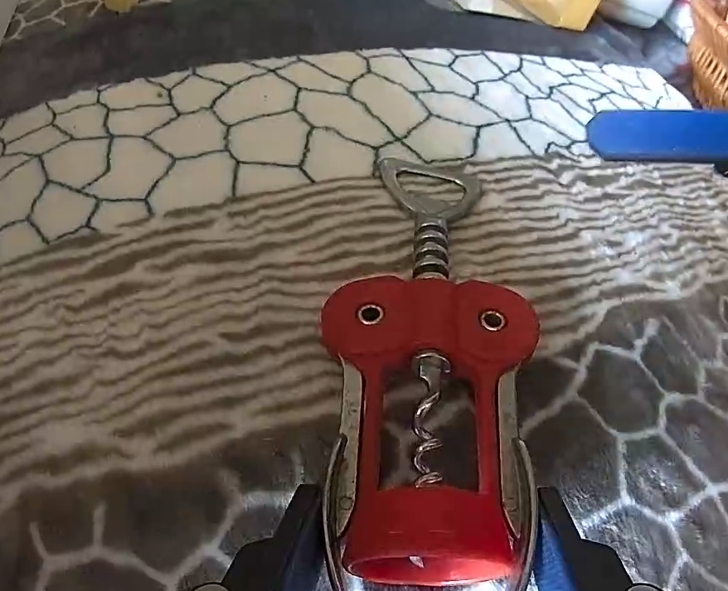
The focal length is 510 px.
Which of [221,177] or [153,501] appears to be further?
[221,177]

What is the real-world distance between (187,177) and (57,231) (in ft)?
0.17

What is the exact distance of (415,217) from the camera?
18.0 cm

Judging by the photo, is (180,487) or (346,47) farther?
(346,47)

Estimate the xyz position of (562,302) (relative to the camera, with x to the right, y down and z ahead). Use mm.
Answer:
(69, 1, 170)

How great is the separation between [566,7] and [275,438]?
1.124ft

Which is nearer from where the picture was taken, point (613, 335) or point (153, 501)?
point (153, 501)

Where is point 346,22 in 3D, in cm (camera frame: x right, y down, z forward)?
(-1.4, -15.6, 26.3)

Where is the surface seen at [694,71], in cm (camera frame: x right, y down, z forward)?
(24.7, -18.7, 31.2)

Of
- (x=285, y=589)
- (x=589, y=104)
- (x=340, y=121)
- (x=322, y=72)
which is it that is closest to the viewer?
(x=285, y=589)

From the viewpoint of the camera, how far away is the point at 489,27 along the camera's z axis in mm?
293

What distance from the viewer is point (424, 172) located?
0.20 meters

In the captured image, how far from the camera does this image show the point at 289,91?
214 millimetres

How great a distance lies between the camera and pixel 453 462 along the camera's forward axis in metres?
0.13

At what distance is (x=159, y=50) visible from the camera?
0.739ft

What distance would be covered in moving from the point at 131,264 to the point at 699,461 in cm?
20.0

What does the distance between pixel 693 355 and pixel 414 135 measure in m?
0.14

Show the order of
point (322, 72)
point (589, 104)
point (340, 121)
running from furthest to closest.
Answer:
point (589, 104) → point (322, 72) → point (340, 121)

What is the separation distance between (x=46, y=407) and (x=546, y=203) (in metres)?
0.19

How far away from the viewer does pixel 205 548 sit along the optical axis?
0.11 metres

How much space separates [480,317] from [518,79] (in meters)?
0.18

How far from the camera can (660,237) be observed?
0.20m

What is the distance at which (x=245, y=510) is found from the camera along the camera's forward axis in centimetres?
11.6
